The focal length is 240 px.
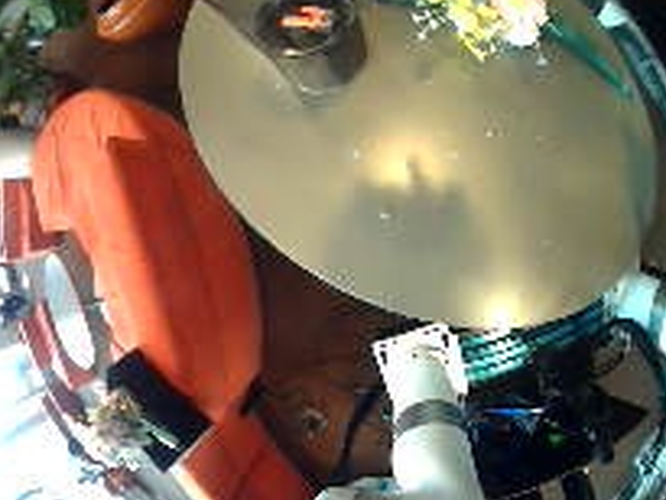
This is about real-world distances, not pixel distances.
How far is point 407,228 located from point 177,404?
0.770 metres

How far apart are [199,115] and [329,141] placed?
8.63 inches

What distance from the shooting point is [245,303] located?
100.5 cm

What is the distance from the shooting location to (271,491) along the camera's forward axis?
3.137 feet

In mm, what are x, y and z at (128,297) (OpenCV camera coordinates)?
(-629, 132, 576)

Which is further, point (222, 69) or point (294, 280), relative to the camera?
point (294, 280)

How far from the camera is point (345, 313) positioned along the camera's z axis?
3.550 feet

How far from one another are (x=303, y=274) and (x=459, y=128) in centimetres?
92.6

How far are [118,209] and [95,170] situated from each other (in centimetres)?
20.9

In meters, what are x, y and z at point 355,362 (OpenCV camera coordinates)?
(0.123, 0.532, 1.097)

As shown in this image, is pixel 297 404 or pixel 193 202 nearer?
pixel 193 202

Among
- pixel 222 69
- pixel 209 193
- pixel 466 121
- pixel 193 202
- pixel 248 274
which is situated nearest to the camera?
pixel 466 121

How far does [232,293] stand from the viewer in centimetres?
92.4

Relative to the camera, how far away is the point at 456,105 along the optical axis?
0.266m

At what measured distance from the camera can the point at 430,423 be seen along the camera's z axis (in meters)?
0.220

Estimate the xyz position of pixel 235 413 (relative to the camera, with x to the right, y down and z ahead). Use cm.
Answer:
(-48.3, 85.8, 101.8)

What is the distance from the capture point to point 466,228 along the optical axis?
28.4cm

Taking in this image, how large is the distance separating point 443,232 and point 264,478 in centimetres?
157.7

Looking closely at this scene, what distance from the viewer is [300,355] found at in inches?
45.50

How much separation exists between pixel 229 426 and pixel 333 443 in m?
0.639

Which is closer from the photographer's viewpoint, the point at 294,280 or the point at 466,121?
the point at 466,121

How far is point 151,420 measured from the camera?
1.506ft

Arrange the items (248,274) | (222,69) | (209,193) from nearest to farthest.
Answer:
(222,69)
(209,193)
(248,274)
